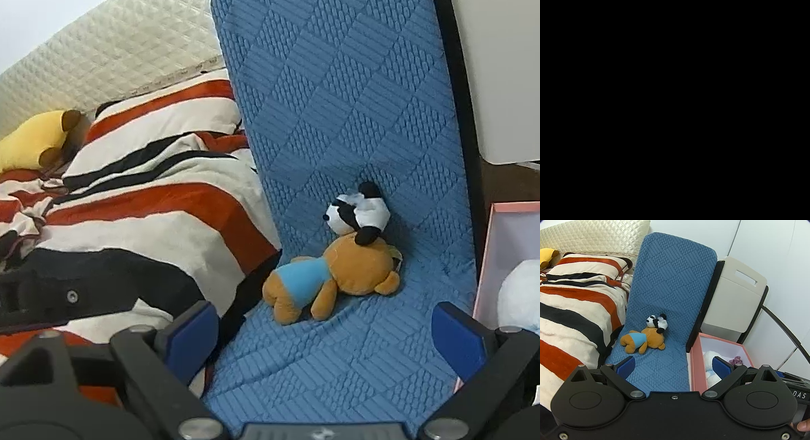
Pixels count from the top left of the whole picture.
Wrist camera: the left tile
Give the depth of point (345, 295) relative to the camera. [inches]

24.4 in.

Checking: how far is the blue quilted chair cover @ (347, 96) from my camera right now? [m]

0.554 m.

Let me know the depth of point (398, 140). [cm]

54.6 cm.

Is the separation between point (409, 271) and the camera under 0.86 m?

Yep.

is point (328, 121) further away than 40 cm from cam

Yep.

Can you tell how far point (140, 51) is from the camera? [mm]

1188 mm.

